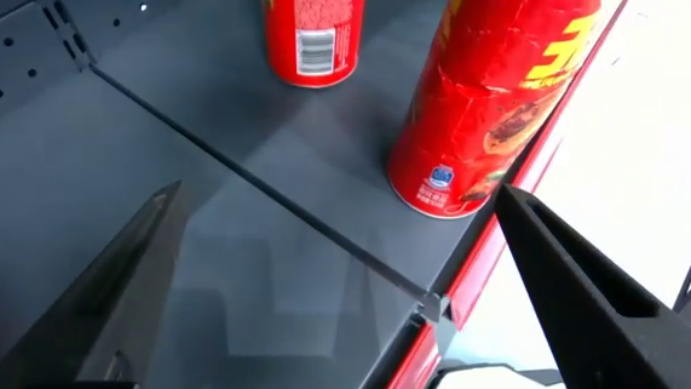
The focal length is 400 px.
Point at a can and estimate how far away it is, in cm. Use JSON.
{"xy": [311, 15], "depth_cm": 23.5}
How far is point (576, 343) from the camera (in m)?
0.09
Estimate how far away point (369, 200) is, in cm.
24.3
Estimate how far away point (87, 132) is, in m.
0.26
